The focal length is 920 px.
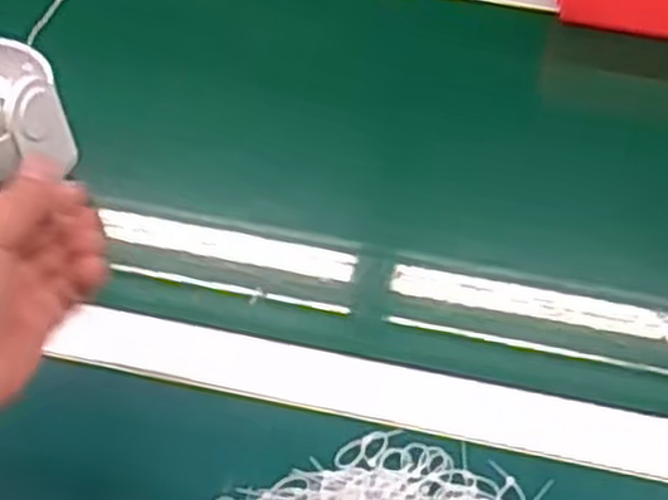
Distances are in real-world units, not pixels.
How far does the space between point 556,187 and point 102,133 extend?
57.1cm

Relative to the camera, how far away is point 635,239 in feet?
3.27

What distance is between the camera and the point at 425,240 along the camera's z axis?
3.817 ft

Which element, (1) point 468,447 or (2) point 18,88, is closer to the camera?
(1) point 468,447

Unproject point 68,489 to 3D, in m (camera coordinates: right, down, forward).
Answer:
(-0.147, 0.134, 0.525)

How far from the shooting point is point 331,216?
1.21 metres

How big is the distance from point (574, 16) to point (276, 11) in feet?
1.55

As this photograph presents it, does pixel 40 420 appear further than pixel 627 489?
Yes

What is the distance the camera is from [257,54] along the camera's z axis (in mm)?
1164

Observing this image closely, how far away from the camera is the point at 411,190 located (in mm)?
1164

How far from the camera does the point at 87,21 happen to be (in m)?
1.14

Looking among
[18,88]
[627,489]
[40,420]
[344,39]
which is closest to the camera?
[627,489]

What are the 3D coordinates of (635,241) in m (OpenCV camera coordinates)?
(0.334, -0.009, 0.995)

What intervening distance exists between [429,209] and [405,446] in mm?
671

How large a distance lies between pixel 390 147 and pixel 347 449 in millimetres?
692

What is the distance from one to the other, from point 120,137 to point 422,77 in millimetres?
392

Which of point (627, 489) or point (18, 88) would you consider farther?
point (18, 88)

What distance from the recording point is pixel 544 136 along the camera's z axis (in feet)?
3.48

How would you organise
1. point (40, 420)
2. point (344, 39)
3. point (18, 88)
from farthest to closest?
point (344, 39) → point (18, 88) → point (40, 420)

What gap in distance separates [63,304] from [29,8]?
0.72 metres

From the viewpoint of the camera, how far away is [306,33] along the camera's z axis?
1144mm

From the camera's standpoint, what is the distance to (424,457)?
50.3cm

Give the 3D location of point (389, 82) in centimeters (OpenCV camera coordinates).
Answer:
(6.9, -20.4, 113.6)
